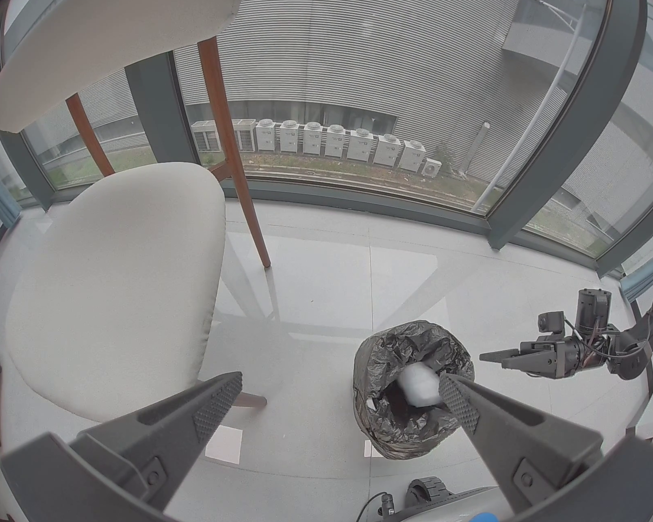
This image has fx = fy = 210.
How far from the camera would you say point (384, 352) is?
Somewhere near 13.4 inches.

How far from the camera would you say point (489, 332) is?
Somewhere near 24.0 inches.

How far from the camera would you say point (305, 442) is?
Somewhere near 16.5 inches.

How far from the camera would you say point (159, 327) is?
Somewhere near 5.8 inches.

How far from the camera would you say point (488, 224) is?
Somewhere near 33.7 inches.

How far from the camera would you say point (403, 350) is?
Somewhere near 13.9 inches.

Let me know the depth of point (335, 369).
That's 20.7 inches.

